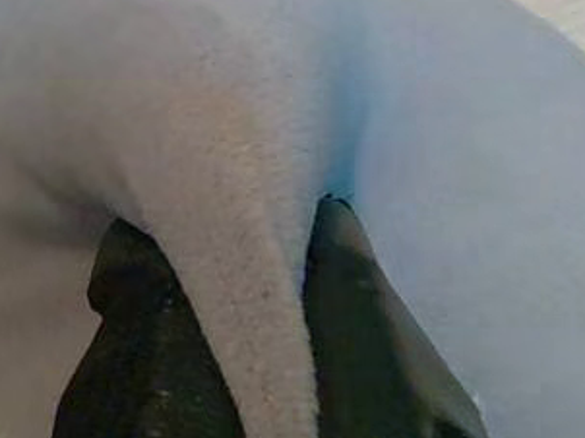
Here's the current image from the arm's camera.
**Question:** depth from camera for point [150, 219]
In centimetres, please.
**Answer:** Somewhere near 7.3 cm.

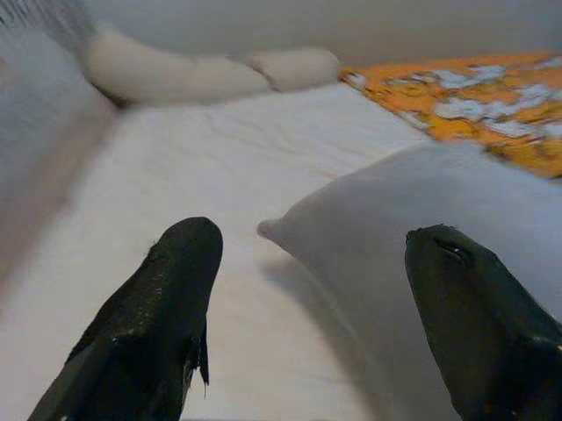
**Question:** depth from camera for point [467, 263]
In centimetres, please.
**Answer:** Somewhere near 7.5 cm.

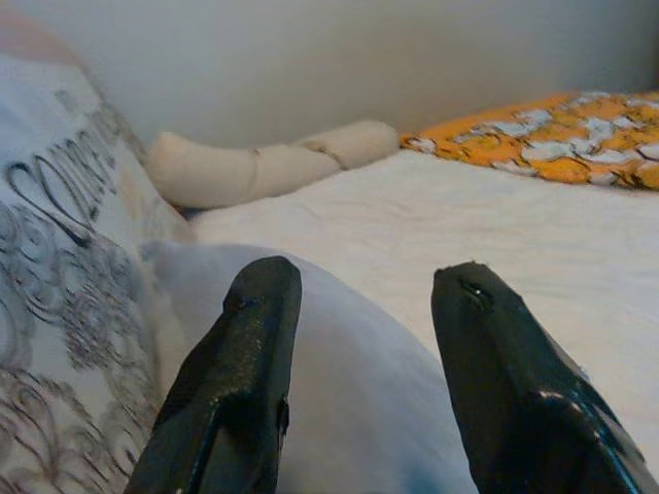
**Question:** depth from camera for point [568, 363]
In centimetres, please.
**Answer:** Somewhere near 6.4 cm.

